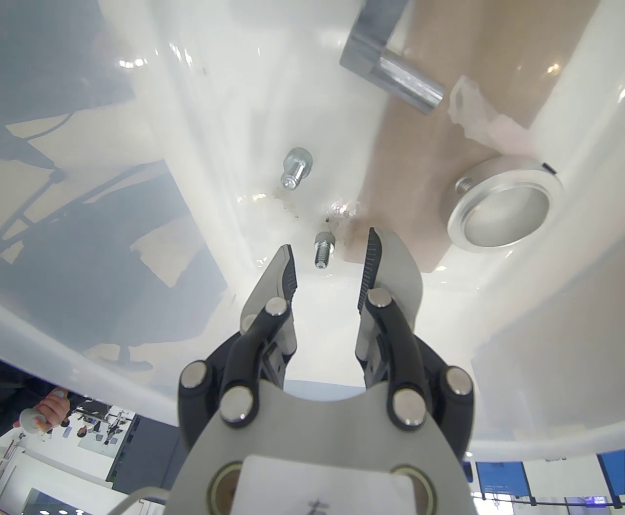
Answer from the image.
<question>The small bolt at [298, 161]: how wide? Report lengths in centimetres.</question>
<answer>1.2 centimetres, roughly.</answer>
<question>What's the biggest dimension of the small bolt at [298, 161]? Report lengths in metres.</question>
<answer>around 0.019 metres</answer>
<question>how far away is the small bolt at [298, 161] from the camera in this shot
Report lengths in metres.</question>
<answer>Estimated at 0.104 metres.</answer>
